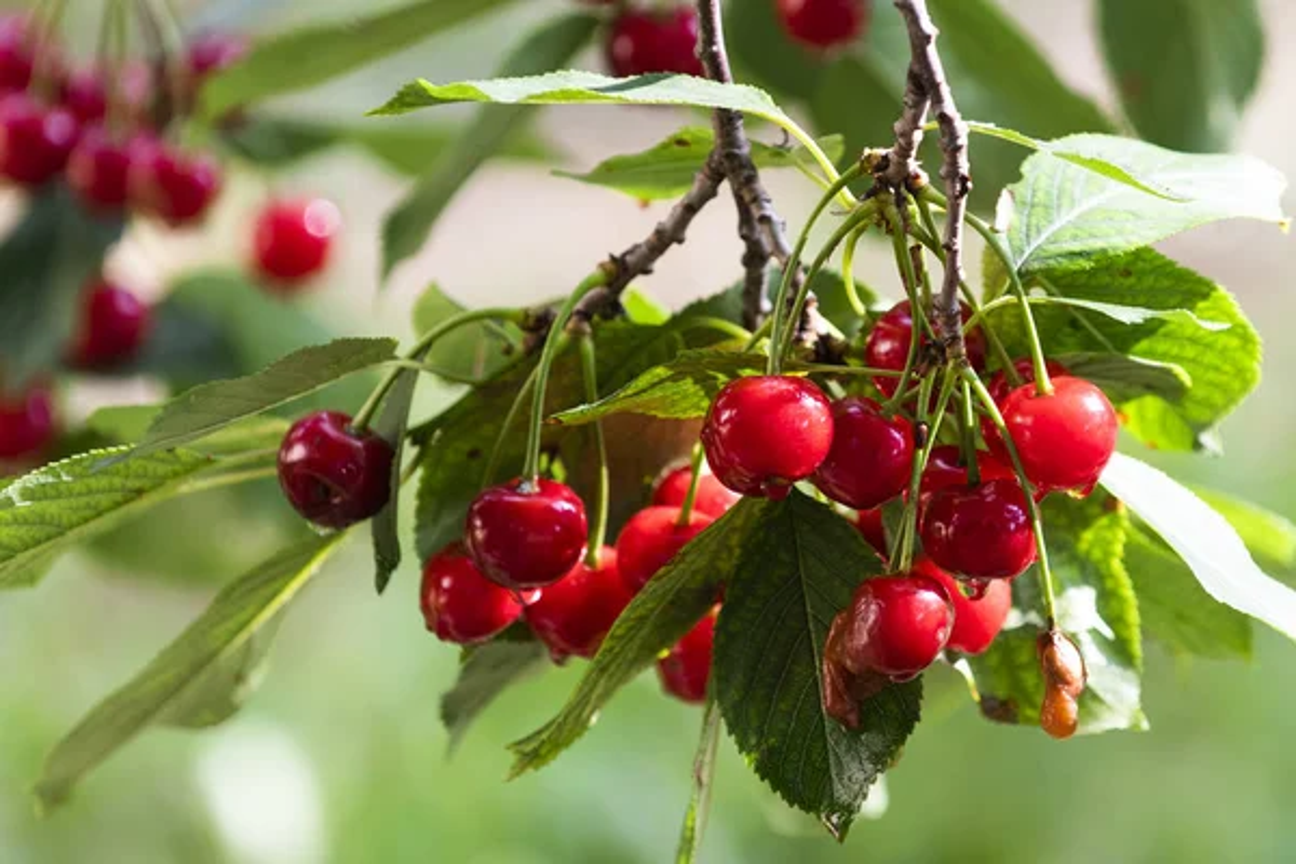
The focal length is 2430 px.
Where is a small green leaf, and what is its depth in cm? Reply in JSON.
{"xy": [184, 668], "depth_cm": 44.5}
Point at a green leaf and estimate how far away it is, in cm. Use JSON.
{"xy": [789, 664], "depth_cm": 36.3}
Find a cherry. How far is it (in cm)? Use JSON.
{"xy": [767, 435], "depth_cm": 33.9}
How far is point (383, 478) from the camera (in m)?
0.393
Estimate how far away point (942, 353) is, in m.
0.353
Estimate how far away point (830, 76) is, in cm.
60.2
